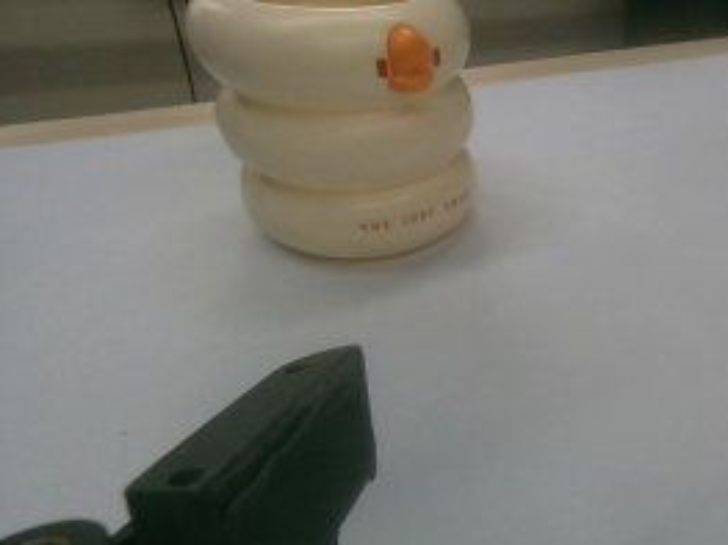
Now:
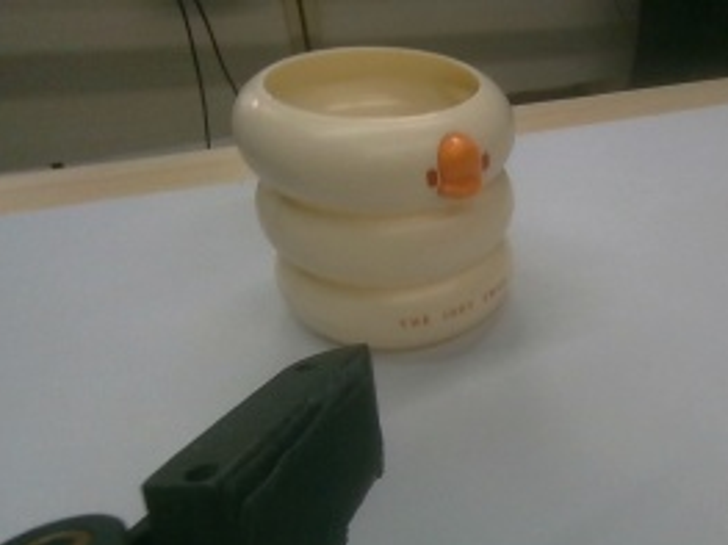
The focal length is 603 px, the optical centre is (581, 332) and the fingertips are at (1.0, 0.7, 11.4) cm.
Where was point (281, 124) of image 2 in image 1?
[232, 18]
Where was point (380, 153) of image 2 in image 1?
[332, 44]
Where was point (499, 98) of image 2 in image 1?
[453, 3]
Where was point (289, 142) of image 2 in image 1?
[242, 37]
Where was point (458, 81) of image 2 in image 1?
out of view
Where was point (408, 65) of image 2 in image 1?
out of view
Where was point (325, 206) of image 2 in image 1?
[281, 102]
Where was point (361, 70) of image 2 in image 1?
out of view
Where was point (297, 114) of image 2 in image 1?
[248, 6]
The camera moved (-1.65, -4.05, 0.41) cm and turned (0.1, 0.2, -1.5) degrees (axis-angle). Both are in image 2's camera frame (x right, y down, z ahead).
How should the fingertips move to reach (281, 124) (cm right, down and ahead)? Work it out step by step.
Match in image 1: (232, 18)
Lens distortion: small
With the camera's turn undone = (232, 18) rotated by (-0.1, -0.2, 1.5) degrees = (238, 10)
Disparity in y = 10 - 124 = -114 px
Pixels from centre = 10 - 332 = -322 px
Depth = (focal length * move down - pixels from centre * move ahead) / disparity = (603 * (-4.05) - (-322) * 0.41) / (-114) = (-2442.15 - (-132.02)) / (-114) = -2310.13 / (-114) = 20.3 cm
Right of the camera = (x - centre x) * depth / focal length = (281 - 581) * 20.3 / 603 = -10.1 cm
Down from the camera = (y - centre y) * depth / focal length = (124 - 332) * 20.3 / 603 = -7.0 cm
Offset = (right, down, depth) - fingertips = (-10.1, -7.0, 20.3) - (1.0, 0.7, 11.4) = (-11.1, -7.7, 8.9) cm
Is that point where the fingertips would close? no
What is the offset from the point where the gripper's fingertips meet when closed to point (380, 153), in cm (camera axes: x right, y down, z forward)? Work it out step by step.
Match in image 1: (332, 44)
Lens distortion: small
With the camera's turn undone = (332, 44) rotated by (-0.1, -0.2, 1.5) degrees = (337, 38)
Disparity in y = 38 - 153 = -115 px
Pixels from centre = 38 - 332 = -294 px
Depth = (focal length * move down - pixels from centre * move ahead) / disparity = (603 * (-4.05) - (-294) * 0.41) / (-115) = (-2442.15 - (-120.54)) / (-115) = -2321.61 / (-115) = 20.2 cm
Right of the camera = (x - centre x) * depth / focal length = (380 - 581) * 20.2 / 603 = -6.7 cm
Down from the camera = (y - centre y) * depth / focal length = (153 - 332) * 20.2 / 603 = -6.0 cm
Offset = (right, down, depth) - fingertips = (-6.7, -6.0, 20.2) - (1.0, 0.7, 11.4) = (-7.7, -6.7, 8.8) cm
Is that point where the fingertips would close? no
